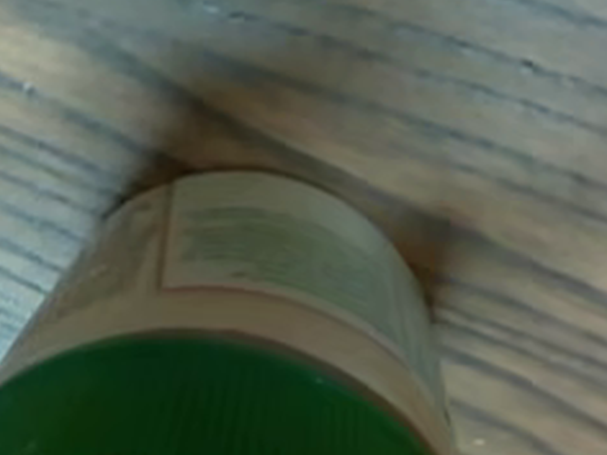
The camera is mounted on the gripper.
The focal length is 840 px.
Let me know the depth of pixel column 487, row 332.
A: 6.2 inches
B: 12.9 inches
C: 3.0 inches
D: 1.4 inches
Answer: A
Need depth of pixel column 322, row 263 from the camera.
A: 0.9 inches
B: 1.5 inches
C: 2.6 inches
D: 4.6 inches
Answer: D
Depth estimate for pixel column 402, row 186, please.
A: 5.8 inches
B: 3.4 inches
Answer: A
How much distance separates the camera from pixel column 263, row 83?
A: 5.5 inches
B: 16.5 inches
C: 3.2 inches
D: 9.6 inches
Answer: A
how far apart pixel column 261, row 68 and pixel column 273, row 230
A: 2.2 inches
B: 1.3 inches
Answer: B
